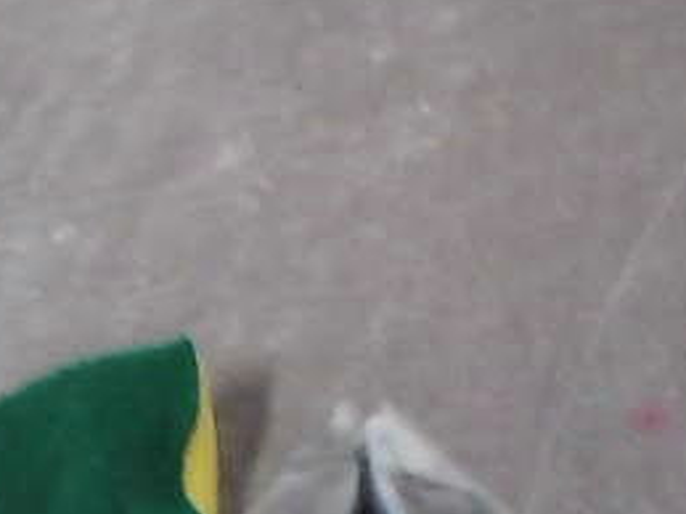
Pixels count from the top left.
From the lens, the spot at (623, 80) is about 17.5 inches away.
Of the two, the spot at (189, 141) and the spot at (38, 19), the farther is the spot at (38, 19).
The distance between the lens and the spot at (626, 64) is 17.9 inches.
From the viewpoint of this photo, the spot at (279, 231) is 17.3 inches away.
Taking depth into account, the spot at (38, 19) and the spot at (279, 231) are 13.8 inches apart.
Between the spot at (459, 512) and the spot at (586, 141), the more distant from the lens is the spot at (586, 141).
